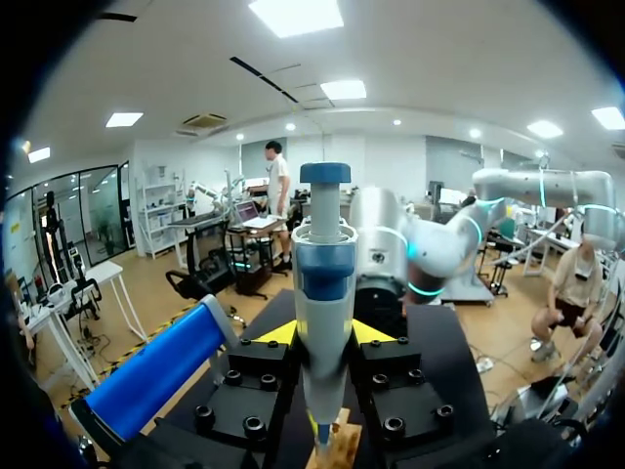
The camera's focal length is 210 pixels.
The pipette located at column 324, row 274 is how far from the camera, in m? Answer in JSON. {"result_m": 0.079}
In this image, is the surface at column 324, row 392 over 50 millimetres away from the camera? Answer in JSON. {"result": true}
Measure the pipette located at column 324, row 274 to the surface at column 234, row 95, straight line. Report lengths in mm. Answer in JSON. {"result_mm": 3408}
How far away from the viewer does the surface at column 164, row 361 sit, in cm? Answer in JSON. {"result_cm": 16.6}
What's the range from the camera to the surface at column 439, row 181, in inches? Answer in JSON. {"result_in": 179.2}
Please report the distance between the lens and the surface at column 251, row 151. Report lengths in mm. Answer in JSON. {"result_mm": 5682}
